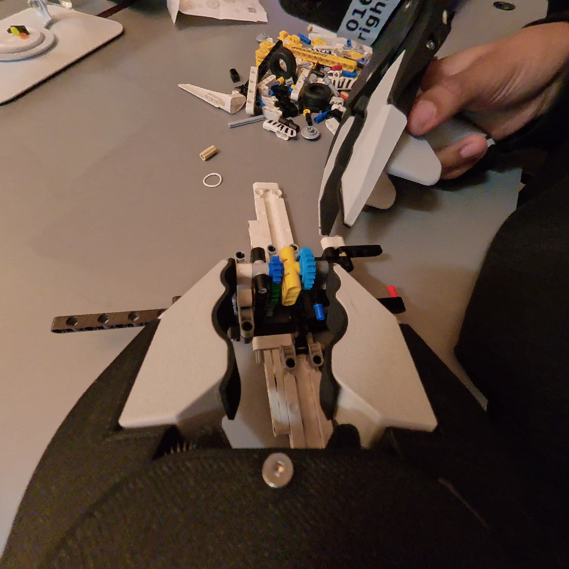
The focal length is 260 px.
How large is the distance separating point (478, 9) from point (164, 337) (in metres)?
0.666

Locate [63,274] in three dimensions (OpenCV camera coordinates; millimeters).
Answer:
(-164, -7, 193)

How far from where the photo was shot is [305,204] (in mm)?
231

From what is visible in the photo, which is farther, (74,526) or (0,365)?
(0,365)

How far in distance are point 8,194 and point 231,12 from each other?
15.02 inches

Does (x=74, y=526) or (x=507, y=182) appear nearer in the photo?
(x=74, y=526)

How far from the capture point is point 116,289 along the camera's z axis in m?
0.188

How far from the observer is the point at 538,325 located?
14.3 cm

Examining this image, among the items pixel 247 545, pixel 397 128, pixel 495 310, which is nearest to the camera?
pixel 247 545

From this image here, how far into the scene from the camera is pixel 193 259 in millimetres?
202

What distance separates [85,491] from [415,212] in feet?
0.841

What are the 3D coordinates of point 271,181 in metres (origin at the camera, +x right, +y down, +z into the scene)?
(-0.012, -0.094, 0.243)

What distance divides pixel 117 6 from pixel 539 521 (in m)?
0.718

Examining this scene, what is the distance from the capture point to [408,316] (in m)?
0.183

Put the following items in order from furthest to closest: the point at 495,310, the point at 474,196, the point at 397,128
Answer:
1. the point at 474,196
2. the point at 495,310
3. the point at 397,128

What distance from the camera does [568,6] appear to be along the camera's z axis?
1167mm

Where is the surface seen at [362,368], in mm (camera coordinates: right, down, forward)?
(23, 24, 75)

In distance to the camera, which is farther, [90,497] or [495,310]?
[495,310]

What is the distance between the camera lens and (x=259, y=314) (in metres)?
0.146

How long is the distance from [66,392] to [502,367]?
10.16 inches

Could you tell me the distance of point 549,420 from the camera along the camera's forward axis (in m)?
0.126

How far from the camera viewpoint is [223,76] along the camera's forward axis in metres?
0.325

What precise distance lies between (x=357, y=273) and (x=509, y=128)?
0.149 meters
